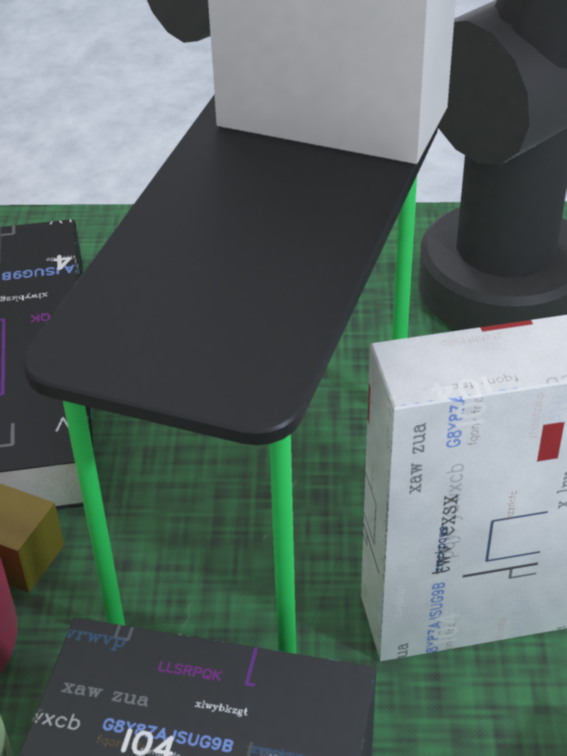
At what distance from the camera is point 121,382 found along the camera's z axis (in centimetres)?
45.4

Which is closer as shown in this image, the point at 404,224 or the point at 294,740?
the point at 294,740

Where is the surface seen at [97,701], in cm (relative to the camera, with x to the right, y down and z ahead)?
(-7.3, 12.8, 49.3)

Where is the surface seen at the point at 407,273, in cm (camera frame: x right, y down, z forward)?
(6.3, -5.3, 63.3)

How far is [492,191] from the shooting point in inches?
27.82

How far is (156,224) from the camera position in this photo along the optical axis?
20.62 inches

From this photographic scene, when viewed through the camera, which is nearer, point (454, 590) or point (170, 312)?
point (170, 312)

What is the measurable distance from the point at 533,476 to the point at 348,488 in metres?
0.168

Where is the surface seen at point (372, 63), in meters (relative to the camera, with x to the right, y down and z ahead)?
(0.037, -0.132, 0.525)

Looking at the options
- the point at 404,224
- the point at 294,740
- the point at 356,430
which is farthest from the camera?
the point at 356,430

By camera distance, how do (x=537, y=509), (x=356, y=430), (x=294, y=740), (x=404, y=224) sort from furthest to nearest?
(x=356, y=430), (x=404, y=224), (x=537, y=509), (x=294, y=740)

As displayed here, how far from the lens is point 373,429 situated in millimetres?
523

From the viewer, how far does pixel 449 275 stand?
74.5cm

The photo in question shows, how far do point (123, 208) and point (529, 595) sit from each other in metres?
0.422

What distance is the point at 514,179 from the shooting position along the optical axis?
69.5 centimetres

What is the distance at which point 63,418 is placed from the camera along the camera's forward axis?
665 mm

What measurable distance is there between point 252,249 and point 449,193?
179.5 cm

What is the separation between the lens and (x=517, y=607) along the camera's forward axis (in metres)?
0.582

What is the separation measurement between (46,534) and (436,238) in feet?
1.006

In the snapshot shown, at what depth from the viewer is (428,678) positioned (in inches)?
23.01

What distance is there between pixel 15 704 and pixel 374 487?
198mm

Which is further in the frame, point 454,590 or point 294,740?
point 454,590

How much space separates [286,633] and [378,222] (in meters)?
0.182
